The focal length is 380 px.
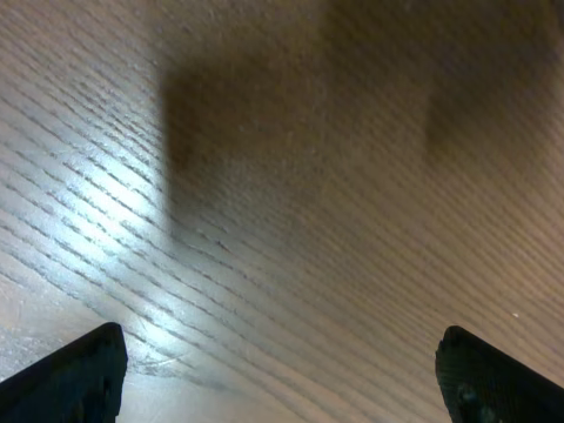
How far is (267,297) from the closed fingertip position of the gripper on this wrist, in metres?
0.06

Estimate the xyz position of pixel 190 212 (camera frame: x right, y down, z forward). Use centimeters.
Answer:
(-3.3, 0.0, 13.6)

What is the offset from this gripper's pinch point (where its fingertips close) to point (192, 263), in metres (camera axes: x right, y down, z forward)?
(-0.032, -0.014, 0.048)

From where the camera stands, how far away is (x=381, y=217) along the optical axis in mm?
146

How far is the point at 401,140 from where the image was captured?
13.7cm

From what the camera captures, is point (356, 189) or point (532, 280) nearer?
point (356, 189)

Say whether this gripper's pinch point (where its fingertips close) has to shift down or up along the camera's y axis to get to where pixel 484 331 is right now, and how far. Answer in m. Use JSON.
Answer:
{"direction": "down", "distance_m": 0.021}

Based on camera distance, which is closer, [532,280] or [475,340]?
[475,340]

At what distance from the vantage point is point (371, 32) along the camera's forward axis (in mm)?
123

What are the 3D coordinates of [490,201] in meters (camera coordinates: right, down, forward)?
(0.082, -0.004, 0.150)

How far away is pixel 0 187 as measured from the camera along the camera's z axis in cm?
12.4

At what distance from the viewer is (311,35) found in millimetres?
121

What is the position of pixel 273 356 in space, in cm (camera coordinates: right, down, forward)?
(-0.4, 6.2, 16.3)

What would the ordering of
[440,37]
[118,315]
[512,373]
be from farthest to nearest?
[118,315]
[440,37]
[512,373]

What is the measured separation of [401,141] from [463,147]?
0.081ft

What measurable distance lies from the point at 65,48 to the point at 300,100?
0.07m

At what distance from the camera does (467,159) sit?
0.14m

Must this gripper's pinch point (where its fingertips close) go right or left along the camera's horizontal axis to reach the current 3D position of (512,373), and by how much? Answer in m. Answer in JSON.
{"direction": "right", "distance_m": 0.044}

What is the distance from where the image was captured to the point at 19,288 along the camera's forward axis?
5.42 inches

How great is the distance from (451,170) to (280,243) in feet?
0.23

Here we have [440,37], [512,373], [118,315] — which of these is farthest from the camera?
[118,315]

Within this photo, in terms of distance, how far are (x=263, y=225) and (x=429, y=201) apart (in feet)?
0.21

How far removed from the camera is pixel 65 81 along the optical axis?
0.381 ft

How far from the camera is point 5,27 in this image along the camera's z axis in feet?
0.36

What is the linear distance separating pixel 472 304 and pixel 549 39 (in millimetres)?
107
